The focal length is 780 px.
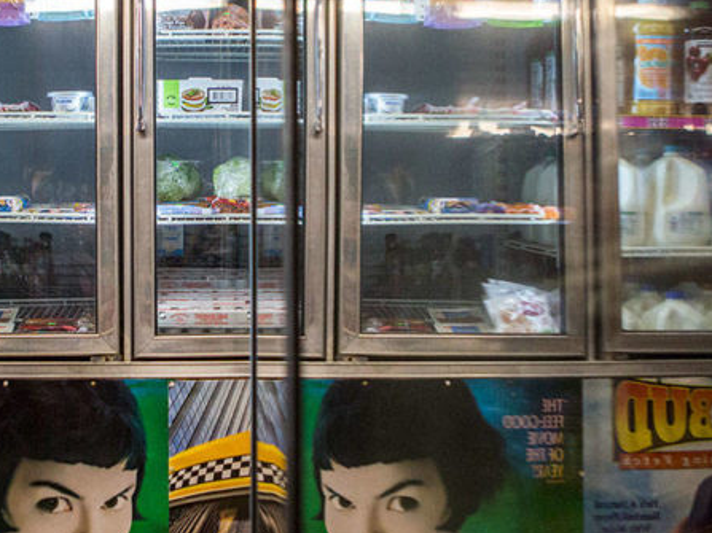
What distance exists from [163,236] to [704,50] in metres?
1.51

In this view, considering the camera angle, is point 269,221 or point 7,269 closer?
point 269,221

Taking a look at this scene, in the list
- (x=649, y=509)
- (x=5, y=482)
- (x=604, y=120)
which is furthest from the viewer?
(x=5, y=482)

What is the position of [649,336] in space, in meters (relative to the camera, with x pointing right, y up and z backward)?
(0.14, -0.03, -0.41)

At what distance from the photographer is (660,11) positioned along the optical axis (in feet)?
1.82

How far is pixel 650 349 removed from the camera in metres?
0.41

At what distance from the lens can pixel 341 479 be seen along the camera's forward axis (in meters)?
0.56

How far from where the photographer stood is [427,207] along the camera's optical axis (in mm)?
1986

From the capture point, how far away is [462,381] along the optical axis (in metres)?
0.40

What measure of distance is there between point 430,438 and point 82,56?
6.15ft

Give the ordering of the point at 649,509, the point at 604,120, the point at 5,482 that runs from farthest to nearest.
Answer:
the point at 5,482
the point at 649,509
the point at 604,120

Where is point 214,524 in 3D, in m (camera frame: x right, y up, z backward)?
(-0.34, -0.60, -1.88)

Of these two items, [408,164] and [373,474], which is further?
[408,164]

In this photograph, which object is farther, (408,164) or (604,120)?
(408,164)

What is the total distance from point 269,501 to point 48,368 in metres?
1.35

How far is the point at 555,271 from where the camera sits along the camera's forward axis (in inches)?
20.3

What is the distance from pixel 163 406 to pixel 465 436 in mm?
1370

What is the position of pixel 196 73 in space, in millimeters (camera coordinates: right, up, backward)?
(-423, 510, -1995)

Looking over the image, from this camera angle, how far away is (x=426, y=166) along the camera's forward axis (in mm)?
2089

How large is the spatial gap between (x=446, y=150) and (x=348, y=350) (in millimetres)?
705

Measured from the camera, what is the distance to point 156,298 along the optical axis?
1.83 meters

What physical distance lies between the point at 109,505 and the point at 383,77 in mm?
1313

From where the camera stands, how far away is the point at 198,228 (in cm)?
194
